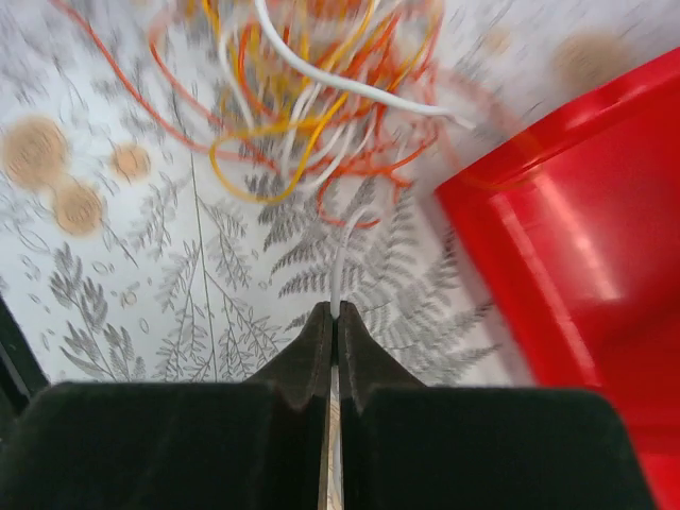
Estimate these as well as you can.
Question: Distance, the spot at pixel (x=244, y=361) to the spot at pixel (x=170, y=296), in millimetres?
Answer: roughly 53 mm

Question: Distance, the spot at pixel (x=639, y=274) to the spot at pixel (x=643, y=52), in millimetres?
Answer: roughly 115 mm

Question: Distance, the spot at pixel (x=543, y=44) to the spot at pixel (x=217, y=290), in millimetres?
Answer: roughly 215 mm

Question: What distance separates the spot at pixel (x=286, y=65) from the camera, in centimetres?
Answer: roughly 22.1 cm

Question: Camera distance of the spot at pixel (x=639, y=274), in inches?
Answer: roughly 8.3 in

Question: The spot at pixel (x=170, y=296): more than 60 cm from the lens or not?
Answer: no

